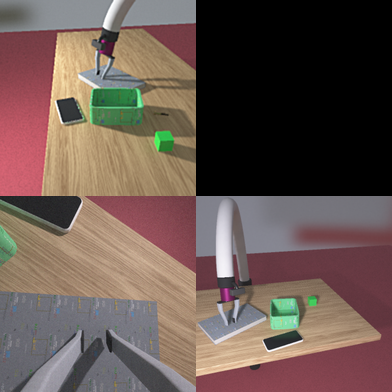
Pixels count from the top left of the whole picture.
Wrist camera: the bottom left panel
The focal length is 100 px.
Q: Aligning with the phone. Lateral correction? Vertical correction? Roughly is fine. Say it as you would aloud.
A: Left eight centimetres; up nineteen centimetres
Q: If the gripper moves 8 centimetres in the direction it points, is it still short of the phone, or not?
A: No
